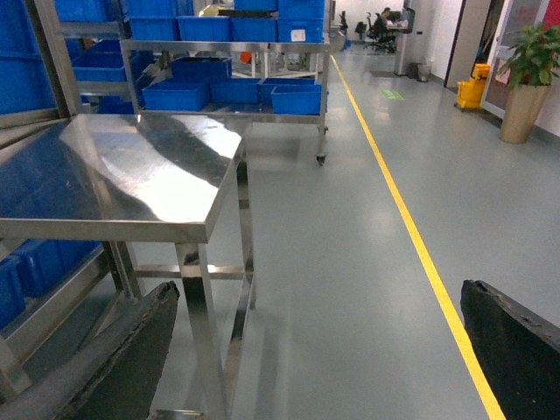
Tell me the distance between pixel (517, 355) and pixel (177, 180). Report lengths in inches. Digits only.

25.6

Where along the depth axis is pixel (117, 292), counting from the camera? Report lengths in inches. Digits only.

54.7

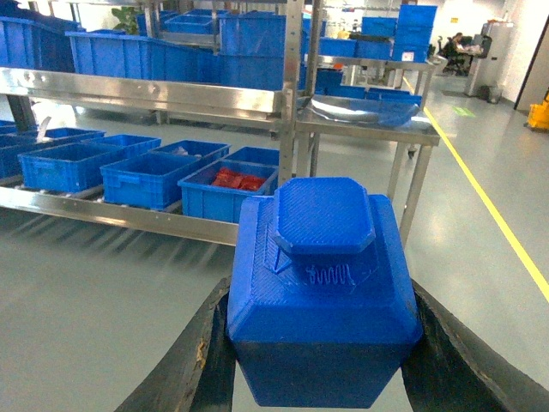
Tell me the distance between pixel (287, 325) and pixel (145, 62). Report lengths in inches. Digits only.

55.3

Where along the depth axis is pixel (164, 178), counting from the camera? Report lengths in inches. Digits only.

59.3

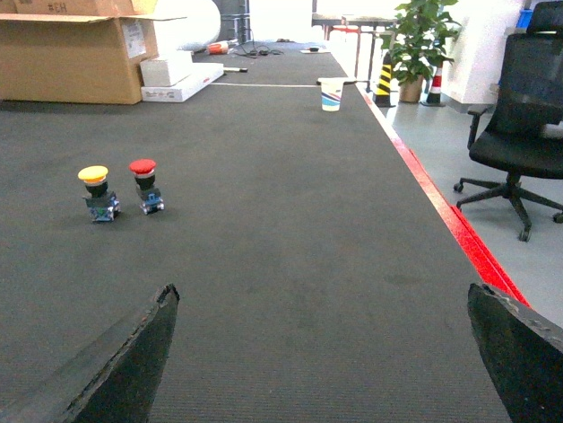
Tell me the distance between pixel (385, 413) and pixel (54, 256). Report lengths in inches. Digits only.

17.1

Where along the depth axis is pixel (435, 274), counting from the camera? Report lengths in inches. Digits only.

17.4

